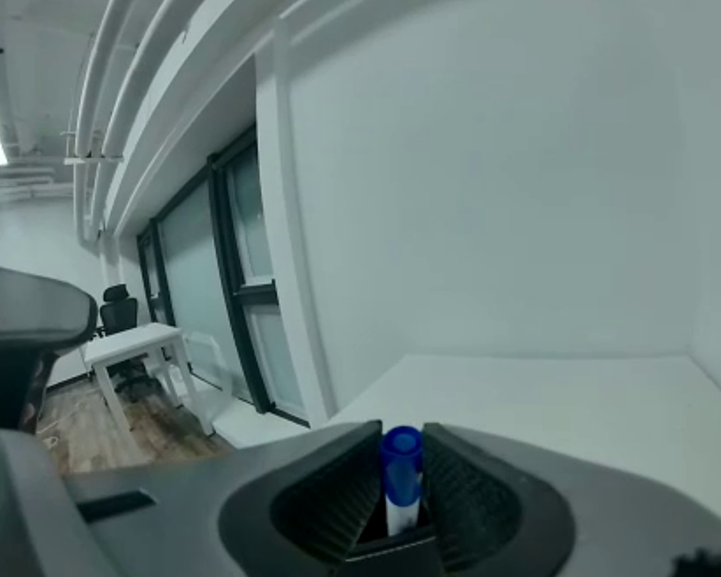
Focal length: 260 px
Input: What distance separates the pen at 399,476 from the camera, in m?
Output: 0.098
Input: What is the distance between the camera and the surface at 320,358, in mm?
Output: 805
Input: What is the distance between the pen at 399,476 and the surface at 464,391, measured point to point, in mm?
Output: 355
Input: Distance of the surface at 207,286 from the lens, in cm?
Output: 192.9
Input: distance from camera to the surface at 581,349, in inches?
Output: 15.1
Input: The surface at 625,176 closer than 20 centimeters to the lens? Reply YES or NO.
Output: NO
